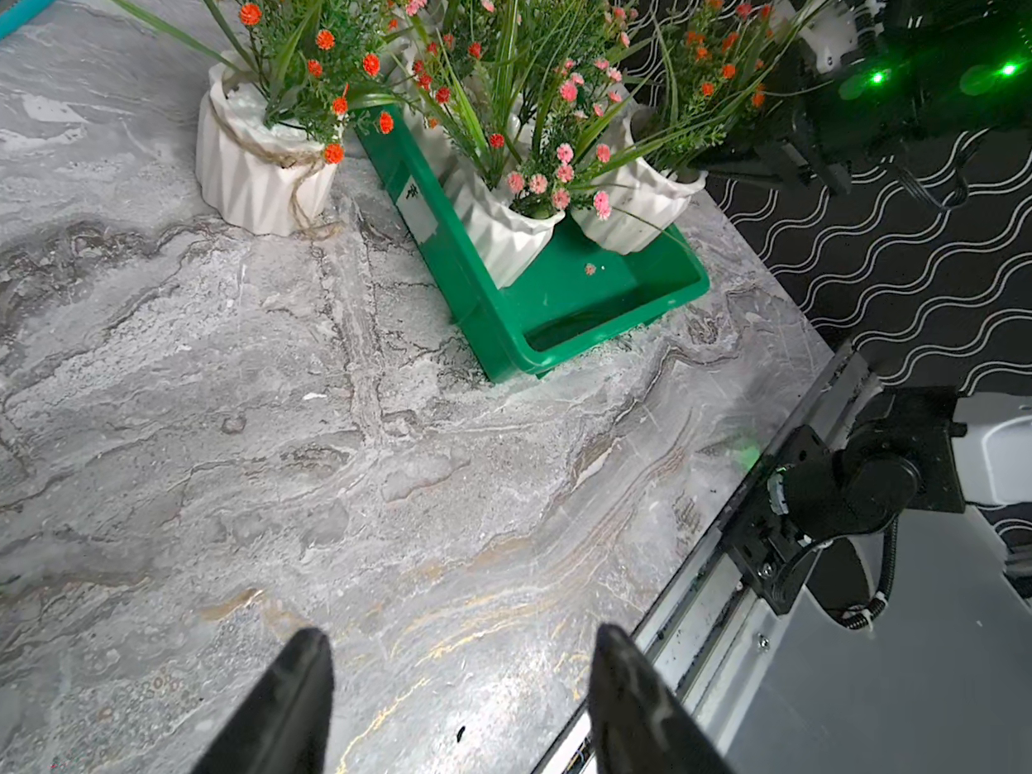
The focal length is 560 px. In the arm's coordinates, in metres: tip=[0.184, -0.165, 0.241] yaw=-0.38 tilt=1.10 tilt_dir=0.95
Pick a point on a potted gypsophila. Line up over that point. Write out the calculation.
Potted gypsophila: pixel (303, 70)
Spot straight below the gripper: (257, 708)
Offset right in the picture ≈ -0.050 m, ignoring height (the point only appears right of the landing spot because of the viewpoint)
Offset up in the picture ≈ 0.275 m
Picture right, in the arm's axes = (cos(yaw), sin(yaw)) = (cos(-0.38), sin(-0.38)) = (0.929, -0.371)
Picture up, in the arm's axes = (-sin(yaw), cos(yaw)) = (0.371, 0.929)
Move = offset right × picture right + offset up × picture up = -0.050 × (0.929, -0.371) + 0.275 × (0.371, 0.929) = (0.056, 0.274) m
Target = tip + move = (0.184, -0.165) + (0.056, 0.274) = (0.240, 0.109) m
Length of the move = √(0.056² + 0.274²) = 0.280 m
Lined up before moving (within 0.02 m)? 0.280 ≥ 0.02, so no
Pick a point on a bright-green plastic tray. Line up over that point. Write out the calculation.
Bright-green plastic tray: pixel (551, 308)
Spot straight below the gripper: (257, 708)
Offset right in the picture ≈ 0.190 m
Offset up in the picture ≈ 0.284 m
Picture right, in the arm's axes = (cos(yaw), sin(yaw)) = (cos(-0.38), sin(-0.38)) = (0.929, -0.371)
Picture up, in the arm's axes = (-sin(yaw), cos(yaw)) = (0.371, 0.929)
Move = offset right × picture right + offset up × picture up = 0.190 × (0.929, -0.371) + 0.284 × (0.371, 0.929) = (0.282, 0.193) m
Target = tip + move = (0.184, -0.165) + (0.282, 0.193) = (0.466, 0.028) m
Length of the move = √(0.282² + 0.193²) = 0.342 m
Lined up before moving (within 0.02 m)? 0.342 ≥ 0.02, so no
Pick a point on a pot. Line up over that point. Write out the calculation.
Pot: pixel (265, 177)
Spot straight below the gripper: (257, 708)
Offset right in the picture ≈ -0.057 m
Offset up in the picture ≈ 0.263 m
Picture right, in the arm's axes = (cos(yaw), sin(yaw)) = (cos(-0.38), sin(-0.38)) = (0.929, -0.371)
Picture up, in the arm's axes = (-sin(yaw), cos(yaw)) = (0.371, 0.929)
Move = offset right × picture right + offset up × picture up = -0.057 × (0.929, -0.371) + 0.263 × (0.371, 0.929) = (0.045, 0.265) m
Target = tip + move = (0.184, -0.165) + (0.045, 0.265) = (0.229, 0.100) m
Length of the move = √(0.045² + 0.265²) = 0.269 m
Lined up before moving (within 0.02 m)? 0.269 ≥ 0.02, so no
